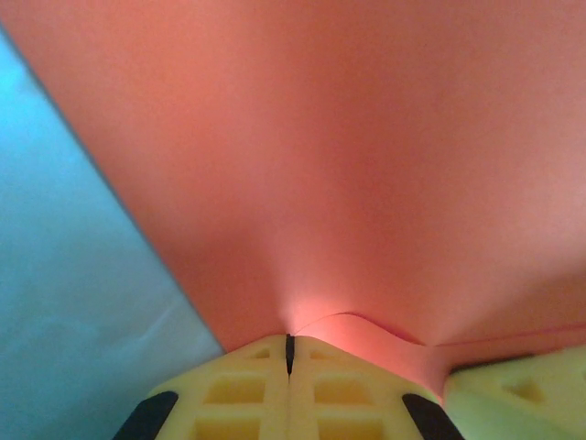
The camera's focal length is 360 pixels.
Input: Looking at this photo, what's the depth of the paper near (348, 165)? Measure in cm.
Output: 6.6 cm.
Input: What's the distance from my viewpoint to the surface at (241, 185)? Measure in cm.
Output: 6.5 cm.
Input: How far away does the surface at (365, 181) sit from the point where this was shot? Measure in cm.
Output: 6.7 cm.
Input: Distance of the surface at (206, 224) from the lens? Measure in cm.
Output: 6.6 cm.
